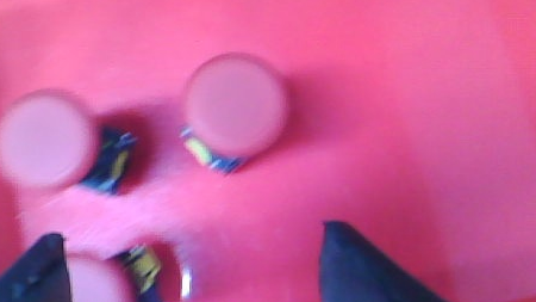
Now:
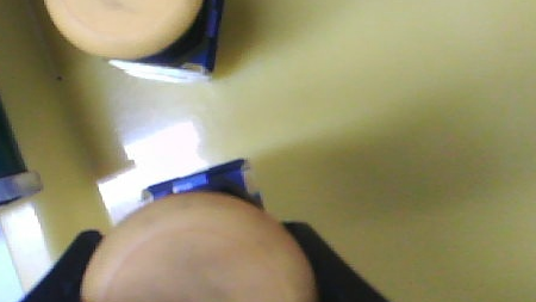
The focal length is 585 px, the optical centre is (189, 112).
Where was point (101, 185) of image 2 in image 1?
out of view
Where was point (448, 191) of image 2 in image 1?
out of view
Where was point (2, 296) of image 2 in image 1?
out of view
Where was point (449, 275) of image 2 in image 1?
out of view
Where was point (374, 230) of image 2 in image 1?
out of view
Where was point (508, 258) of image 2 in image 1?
out of view
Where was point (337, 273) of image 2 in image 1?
on the gripper
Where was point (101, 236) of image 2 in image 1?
on the gripper
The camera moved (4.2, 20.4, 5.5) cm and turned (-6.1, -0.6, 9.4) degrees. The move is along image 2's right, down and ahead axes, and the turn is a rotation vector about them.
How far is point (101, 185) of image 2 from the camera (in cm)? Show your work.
In image 1: out of view, so can't triangulate
Estimated depth ≈ 20.8 cm
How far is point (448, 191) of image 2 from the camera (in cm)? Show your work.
In image 1: out of view, so can't triangulate
Estimated depth ≈ 19.5 cm
